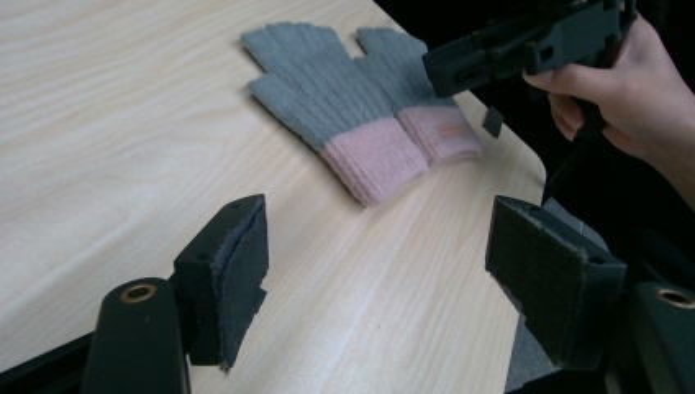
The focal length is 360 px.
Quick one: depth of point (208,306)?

0.070 m

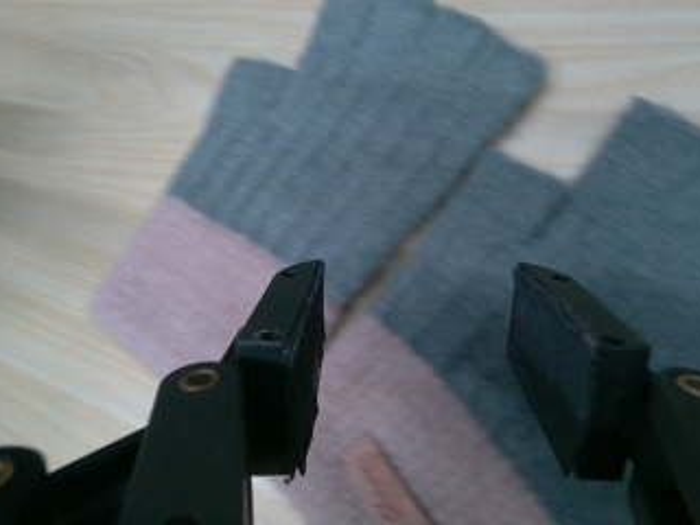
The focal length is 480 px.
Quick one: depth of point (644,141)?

0.127 m

